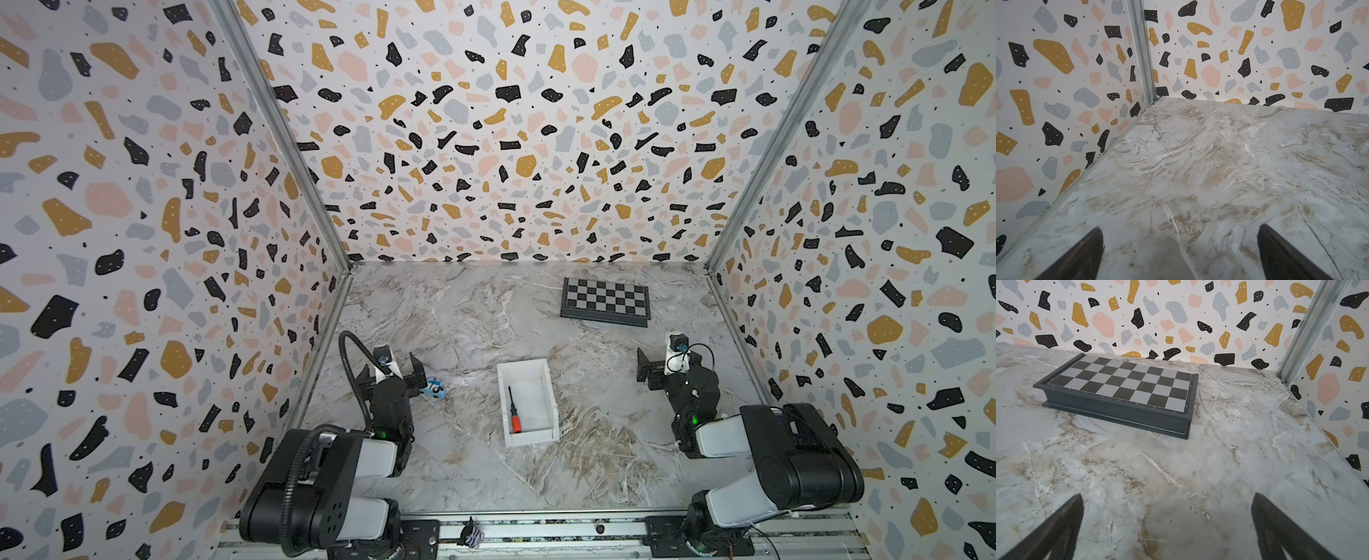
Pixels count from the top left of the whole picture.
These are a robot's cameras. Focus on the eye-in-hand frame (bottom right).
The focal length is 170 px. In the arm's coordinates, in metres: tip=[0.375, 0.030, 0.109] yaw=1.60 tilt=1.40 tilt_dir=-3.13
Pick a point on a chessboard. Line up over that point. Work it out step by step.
Chessboard: pixel (1117, 389)
Spot straight below the gripper: (1158, 559)
Error right in the picture ≈ -0.074 m
Error up in the picture ≈ 0.189 m
Picture right, in the arm's axes = (cos(yaw), sin(yaw)) = (cos(1.60), sin(1.60)) = (-0.029, 1.000)
Picture up, in the arm's axes = (-sin(yaw), cos(yaw)) = (-1.000, -0.029)
Move = error right × picture right + error up × picture up = -0.074 × (-0.029, 1.000) + 0.189 × (-1.000, -0.029) = (-0.187, -0.079) m
New position = tip + move = (0.375, 0.030) + (-0.187, -0.079) = (0.188, -0.049) m
Distance to move = √((-0.187)² + (-0.079)²) = 0.203 m
Lined up before moving (within 0.02 m)? 0.203 ≥ 0.02, so no
